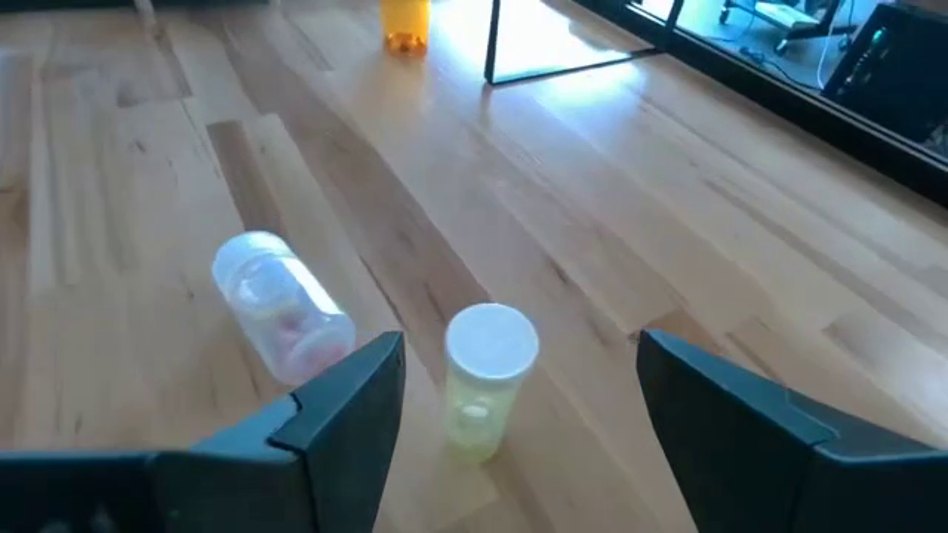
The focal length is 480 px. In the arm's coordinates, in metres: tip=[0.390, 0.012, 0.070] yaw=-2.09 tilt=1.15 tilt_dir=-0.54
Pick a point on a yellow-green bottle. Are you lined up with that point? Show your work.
Yellow-green bottle: at (486, 376)
Where the gripper would land if it went straight down: (497, 488)
Gap right in the picture ≈ -0.009 m
Gap up in the picture ≈ 0.005 m
Picture right, in the arm's axes = (cos(yaw), sin(yaw)) = (cos(-2.09), sin(-2.09)) = (-0.496, -0.868)
Picture up, in the arm's axes = (-sin(yaw), cos(yaw)) = (0.868, -0.496)
Move = gap right · picture right + gap up · picture up = -0.009 · (-0.496, -0.868) + 0.005 · (0.868, -0.496) = (0.009, 0.005) m
Target = tip + move = (0.390, 0.012) + (0.009, 0.005) = (0.399, 0.017) m
Distance to move = √(0.009² + 0.005²) = 0.010 m
Lined up (within 0.02 m)? 0.010 < 0.02, so yes
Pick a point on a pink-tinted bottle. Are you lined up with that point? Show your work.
Pink-tinted bottle: at (282, 308)
Where the gripper would land if it went straight down: (497, 488)
Gap right in the picture ≈ -0.082 m
Gap up in the picture ≈ 0.050 m
Picture right, in the arm's axes = (cos(yaw), sin(yaw)) = (cos(-2.09), sin(-2.09)) = (-0.496, -0.868)
Picture up, in the arm's axes = (-sin(yaw), cos(yaw)) = (0.868, -0.496)
Move = gap right · picture right + gap up · picture up = -0.082 · (-0.496, -0.868) + 0.050 · (0.868, -0.496) = (0.084, 0.046) m
Target = tip + move = (0.390, 0.012) + (0.084, 0.046) = (0.474, 0.058) m
Distance to move = √(0.084² + 0.046²) = 0.096 m
Lined up (within 0.02 m)? 0.096 ≥ 0.02, so no
